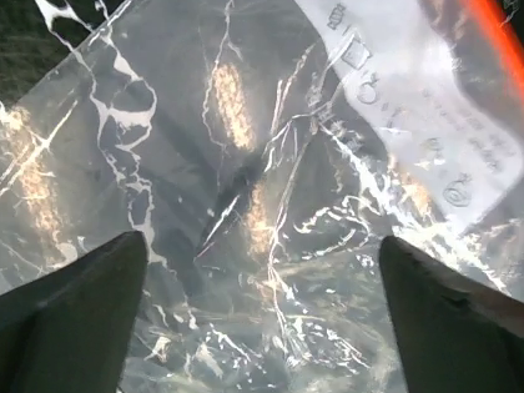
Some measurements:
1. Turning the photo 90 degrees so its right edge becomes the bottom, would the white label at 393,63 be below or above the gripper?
below
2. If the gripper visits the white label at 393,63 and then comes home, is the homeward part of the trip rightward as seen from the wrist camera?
no
